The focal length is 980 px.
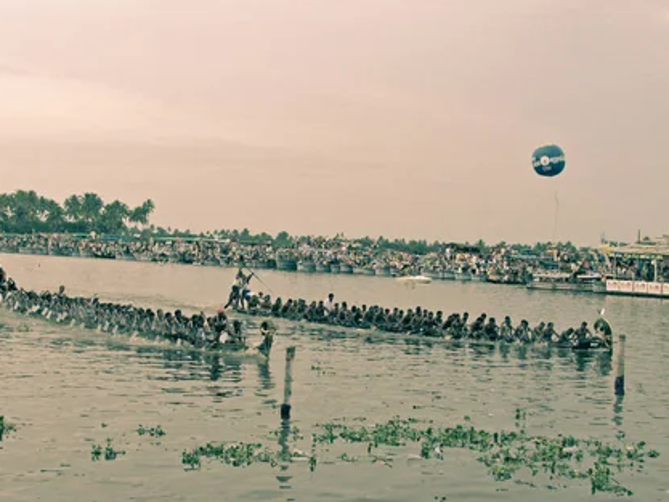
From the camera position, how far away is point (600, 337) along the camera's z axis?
1935 inches

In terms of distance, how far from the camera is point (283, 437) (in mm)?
26224

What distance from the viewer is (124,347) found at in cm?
4444

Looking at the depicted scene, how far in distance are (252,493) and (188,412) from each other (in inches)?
348

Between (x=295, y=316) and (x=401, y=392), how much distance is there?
24143 mm

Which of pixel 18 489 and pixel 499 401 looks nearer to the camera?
pixel 18 489

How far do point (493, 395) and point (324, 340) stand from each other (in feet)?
54.1

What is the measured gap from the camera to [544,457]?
81.9 feet

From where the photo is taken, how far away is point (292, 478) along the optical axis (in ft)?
72.0

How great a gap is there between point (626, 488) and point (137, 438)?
40.1 ft

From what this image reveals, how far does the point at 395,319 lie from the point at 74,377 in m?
23.0

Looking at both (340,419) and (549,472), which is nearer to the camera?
(549,472)

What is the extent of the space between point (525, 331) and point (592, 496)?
94.5 feet

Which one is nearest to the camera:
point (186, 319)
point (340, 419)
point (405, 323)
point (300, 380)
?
point (340, 419)

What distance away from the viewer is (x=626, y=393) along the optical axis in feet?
122

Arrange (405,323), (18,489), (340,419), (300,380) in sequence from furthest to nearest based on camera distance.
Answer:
(405,323), (300,380), (340,419), (18,489)

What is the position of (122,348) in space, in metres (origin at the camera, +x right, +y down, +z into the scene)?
(-9.60, 4.44, 43.87)

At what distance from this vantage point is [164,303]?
71904mm

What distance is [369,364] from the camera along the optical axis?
4208 cm

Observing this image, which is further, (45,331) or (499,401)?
(45,331)

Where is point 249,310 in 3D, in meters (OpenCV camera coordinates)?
(-5.44, 3.80, 62.19)

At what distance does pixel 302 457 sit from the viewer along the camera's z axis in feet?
78.3

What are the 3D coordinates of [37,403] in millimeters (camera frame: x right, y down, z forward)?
(-9178, 4711, 29759)
